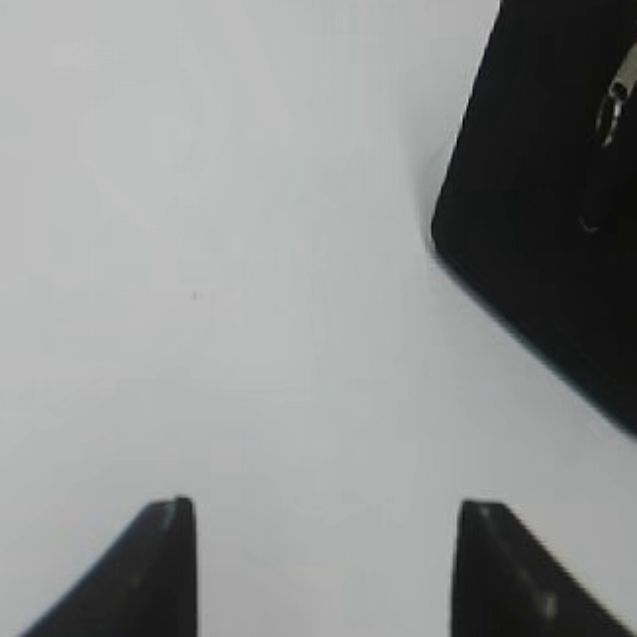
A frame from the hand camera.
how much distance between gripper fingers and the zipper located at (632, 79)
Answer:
approx. 289 mm
